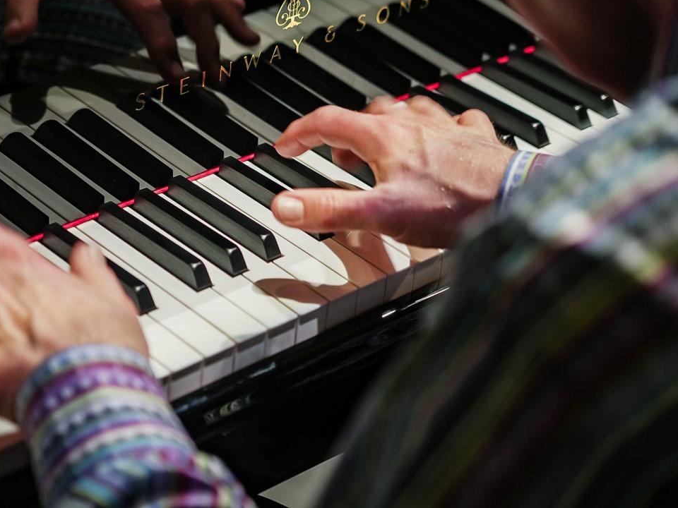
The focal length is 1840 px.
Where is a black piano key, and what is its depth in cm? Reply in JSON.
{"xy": [539, 94], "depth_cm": 123.1}
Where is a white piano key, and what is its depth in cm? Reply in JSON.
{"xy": [189, 298], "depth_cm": 101.1}
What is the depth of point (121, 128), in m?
1.063
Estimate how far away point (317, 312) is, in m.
1.021
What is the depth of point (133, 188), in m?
1.064
